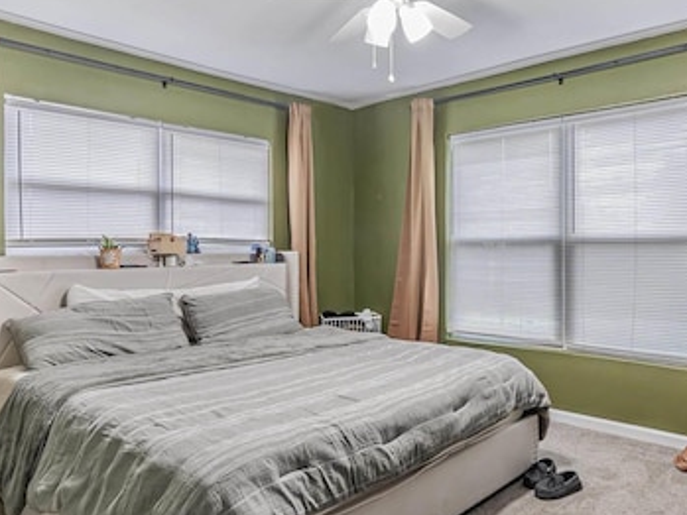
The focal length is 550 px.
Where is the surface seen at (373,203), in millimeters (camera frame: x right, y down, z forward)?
(293, -508, 5163)

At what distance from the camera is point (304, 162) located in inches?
188

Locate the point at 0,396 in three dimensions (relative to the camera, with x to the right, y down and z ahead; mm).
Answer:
(-1697, 691, 2927)

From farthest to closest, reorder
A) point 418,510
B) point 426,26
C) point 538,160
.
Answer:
point 538,160 > point 426,26 > point 418,510

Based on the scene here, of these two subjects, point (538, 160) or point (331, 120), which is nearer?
point (538, 160)

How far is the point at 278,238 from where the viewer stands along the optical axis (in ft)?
15.7

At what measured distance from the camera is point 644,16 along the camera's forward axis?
125 inches

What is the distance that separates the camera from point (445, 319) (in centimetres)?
464

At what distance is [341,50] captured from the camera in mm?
3820

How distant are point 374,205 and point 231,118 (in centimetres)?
150

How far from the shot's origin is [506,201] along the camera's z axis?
13.9 ft

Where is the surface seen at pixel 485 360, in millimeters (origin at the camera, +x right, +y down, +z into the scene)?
(771, 554, 2938)

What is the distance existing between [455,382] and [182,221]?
2.51 metres

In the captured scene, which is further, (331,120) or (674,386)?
(331,120)

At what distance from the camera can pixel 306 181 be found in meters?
4.77

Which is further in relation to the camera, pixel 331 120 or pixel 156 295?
pixel 331 120

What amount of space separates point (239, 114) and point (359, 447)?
10.6 feet

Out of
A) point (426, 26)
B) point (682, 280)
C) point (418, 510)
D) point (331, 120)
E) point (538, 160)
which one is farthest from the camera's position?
point (331, 120)

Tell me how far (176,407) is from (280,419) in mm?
427

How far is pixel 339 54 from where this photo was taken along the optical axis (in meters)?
3.89

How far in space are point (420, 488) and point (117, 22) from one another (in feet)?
10.3

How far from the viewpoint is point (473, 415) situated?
2.49 m

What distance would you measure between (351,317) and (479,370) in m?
1.99
